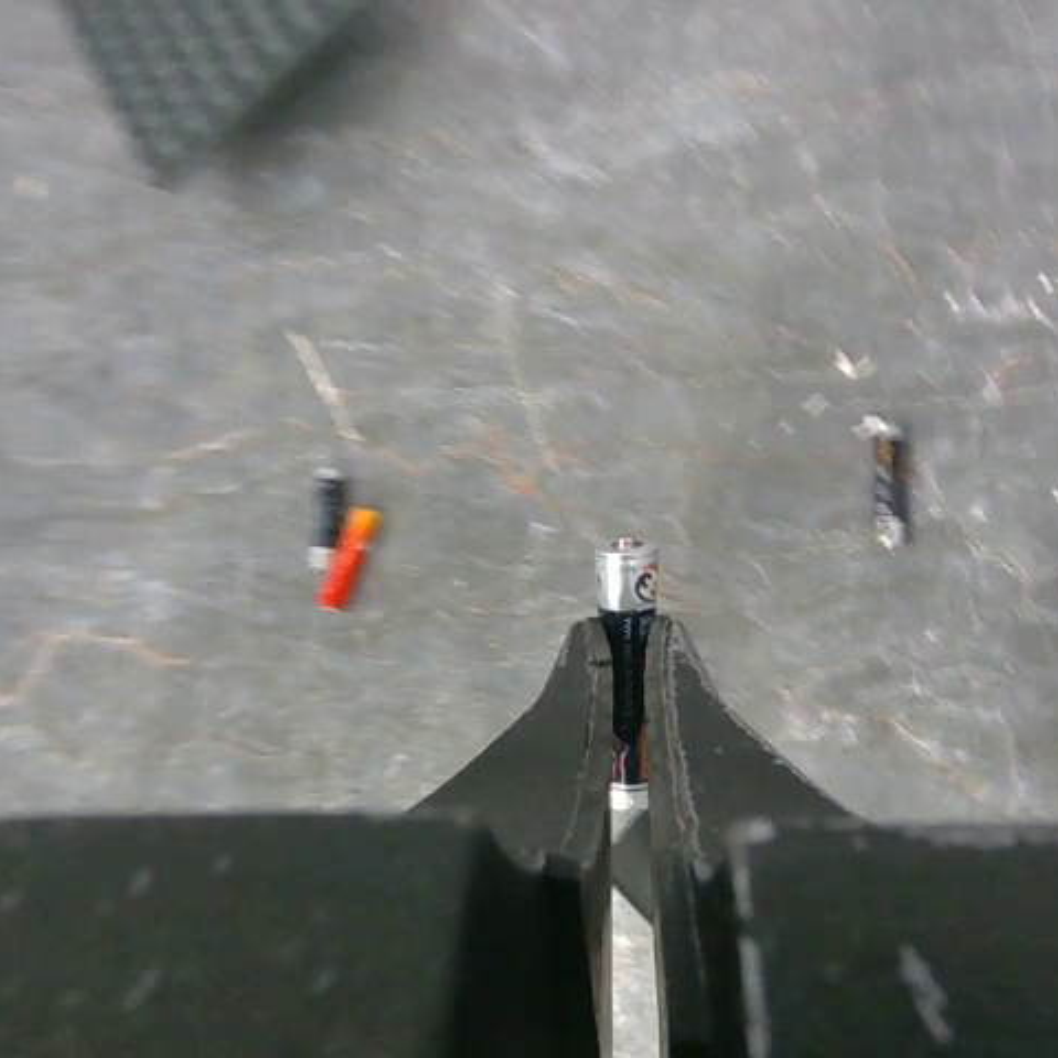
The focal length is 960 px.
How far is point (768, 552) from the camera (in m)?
0.34
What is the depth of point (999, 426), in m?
0.32
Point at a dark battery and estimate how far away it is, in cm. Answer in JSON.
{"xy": [884, 430], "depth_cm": 32.8}
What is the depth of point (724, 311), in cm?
36.0
